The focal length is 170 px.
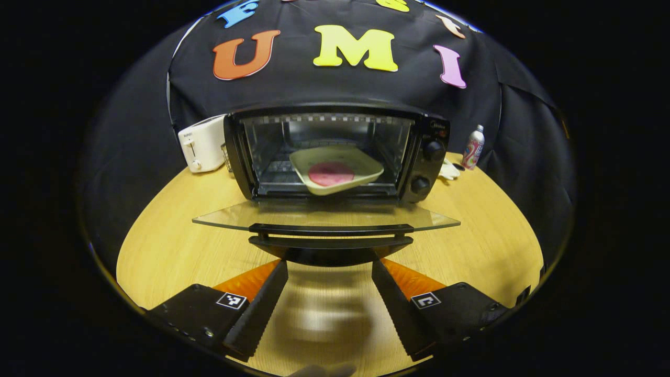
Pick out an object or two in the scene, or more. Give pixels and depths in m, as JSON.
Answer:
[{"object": "white toaster", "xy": [201, 144], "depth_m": 0.316}, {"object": "black electric oven", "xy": [434, 166], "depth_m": 0.221}]

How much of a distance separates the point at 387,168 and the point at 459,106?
26.45 inches

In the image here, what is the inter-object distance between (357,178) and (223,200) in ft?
0.895

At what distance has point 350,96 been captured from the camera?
0.521 metres

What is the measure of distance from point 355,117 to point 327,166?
0.117 metres

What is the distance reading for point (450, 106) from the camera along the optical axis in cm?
51.8

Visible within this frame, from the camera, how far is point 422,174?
233 millimetres

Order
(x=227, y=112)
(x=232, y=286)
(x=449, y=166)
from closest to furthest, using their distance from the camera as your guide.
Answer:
(x=232, y=286) → (x=449, y=166) → (x=227, y=112)

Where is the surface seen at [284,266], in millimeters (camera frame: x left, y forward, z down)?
(44, 130, 75)

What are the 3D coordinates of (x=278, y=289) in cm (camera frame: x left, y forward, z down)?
(4.4, 10.8, 8.9)

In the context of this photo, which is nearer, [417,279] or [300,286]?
[417,279]

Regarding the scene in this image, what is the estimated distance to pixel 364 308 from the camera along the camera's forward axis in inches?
5.80

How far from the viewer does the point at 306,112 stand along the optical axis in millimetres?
179

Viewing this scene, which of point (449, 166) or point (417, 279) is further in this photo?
point (449, 166)

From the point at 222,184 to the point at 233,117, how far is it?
0.760 feet

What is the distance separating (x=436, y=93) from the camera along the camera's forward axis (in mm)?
490

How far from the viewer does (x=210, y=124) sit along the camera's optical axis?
316mm

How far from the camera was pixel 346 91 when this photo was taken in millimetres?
509
